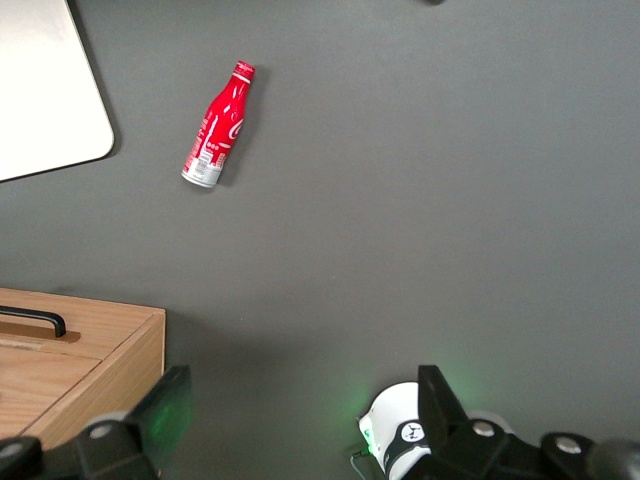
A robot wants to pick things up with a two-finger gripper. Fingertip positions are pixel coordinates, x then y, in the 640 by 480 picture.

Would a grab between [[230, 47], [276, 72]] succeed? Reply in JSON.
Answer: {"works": false, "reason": "slips"}

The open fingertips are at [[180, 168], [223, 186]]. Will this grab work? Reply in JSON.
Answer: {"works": false, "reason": "off_balance"}

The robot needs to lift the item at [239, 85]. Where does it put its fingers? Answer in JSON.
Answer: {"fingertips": [[202, 114], [245, 135]]}

